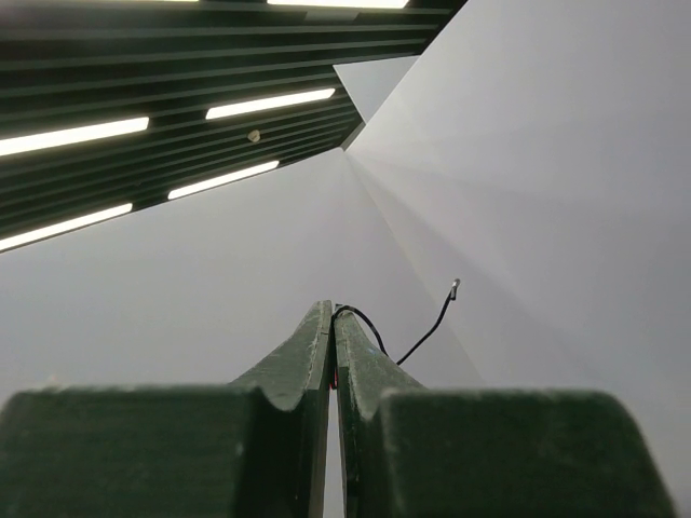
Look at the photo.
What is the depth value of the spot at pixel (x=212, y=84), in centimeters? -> 249.1 cm, roughly.
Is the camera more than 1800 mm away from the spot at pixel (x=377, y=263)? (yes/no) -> no
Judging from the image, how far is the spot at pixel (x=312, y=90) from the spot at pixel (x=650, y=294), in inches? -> I get 116.8 in.
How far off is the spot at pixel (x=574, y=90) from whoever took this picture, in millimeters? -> Close to 604 mm.
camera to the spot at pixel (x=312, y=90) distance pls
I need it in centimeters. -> Close to 320.1 cm.
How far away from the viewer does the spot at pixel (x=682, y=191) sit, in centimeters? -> It's 56.5 cm away.
